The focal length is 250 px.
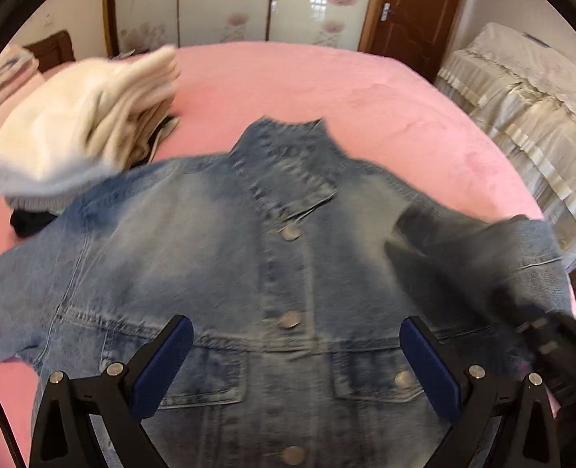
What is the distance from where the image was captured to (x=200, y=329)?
0.182 meters

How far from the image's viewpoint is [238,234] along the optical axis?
243 mm

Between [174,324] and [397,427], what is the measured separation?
191mm

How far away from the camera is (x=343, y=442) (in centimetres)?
13.6

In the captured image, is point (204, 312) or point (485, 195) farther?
point (485, 195)

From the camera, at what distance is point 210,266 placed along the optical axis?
0.217m

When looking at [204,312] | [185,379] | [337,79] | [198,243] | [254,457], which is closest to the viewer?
[254,457]

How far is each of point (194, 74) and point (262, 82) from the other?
244 mm

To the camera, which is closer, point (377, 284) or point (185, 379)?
point (185, 379)

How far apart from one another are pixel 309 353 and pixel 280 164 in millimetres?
228

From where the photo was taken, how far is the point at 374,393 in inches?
6.37

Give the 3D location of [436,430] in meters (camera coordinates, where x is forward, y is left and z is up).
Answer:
(0.134, -0.132, -0.172)

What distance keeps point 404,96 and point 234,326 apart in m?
0.749

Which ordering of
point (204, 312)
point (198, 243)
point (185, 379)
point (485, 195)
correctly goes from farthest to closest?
point (485, 195) → point (198, 243) → point (204, 312) → point (185, 379)

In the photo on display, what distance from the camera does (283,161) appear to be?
31.4cm

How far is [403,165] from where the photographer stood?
1.173 ft

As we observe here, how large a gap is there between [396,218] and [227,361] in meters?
0.236

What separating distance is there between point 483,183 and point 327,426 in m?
0.491

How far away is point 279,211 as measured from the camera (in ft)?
0.869

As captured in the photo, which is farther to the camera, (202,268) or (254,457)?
(202,268)

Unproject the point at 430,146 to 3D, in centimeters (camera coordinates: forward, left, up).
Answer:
(41.5, -28.8, 18.2)

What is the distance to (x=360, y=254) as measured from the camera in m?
0.242

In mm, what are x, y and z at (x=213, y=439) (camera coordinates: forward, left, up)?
(130, 58, -154)
